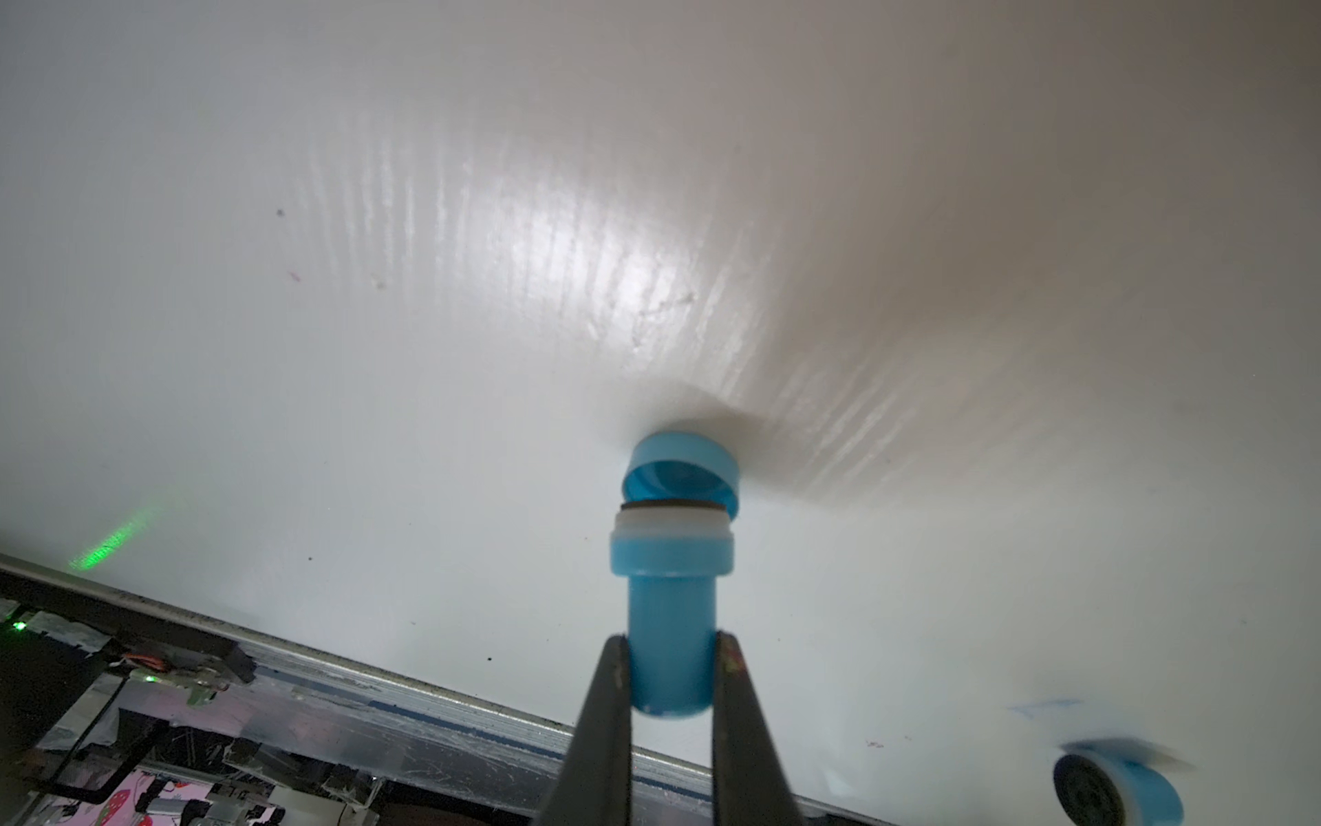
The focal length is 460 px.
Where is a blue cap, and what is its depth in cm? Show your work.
Position in the image: (681, 466)
Opposite edges: (630, 462), (738, 481)
Apparent size = √((738 − 630)² + (481 − 462)²) = 110 px
True size ≈ 2.2 cm
Depth = focal length × true size / apparent size = 460 × 2.2 / 110 = 9.2 cm
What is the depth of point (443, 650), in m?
0.212
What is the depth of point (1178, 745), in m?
0.170
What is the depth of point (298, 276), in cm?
8.3
